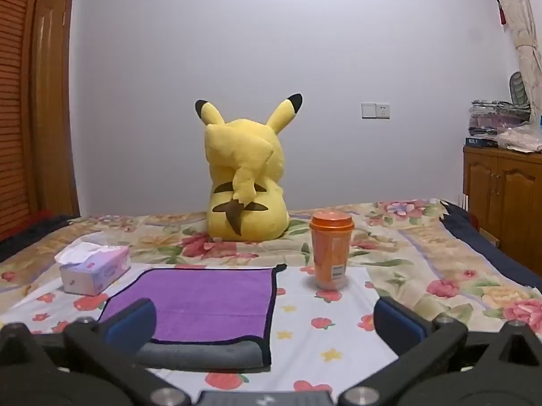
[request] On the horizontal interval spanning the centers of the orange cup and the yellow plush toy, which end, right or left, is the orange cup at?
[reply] Right
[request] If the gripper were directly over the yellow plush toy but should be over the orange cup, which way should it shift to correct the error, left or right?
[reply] Right
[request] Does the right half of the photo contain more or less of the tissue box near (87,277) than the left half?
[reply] Less
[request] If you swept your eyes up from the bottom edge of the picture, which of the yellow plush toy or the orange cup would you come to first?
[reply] The orange cup
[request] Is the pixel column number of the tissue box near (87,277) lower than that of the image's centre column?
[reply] Yes
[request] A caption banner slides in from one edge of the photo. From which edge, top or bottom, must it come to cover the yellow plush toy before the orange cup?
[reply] Top
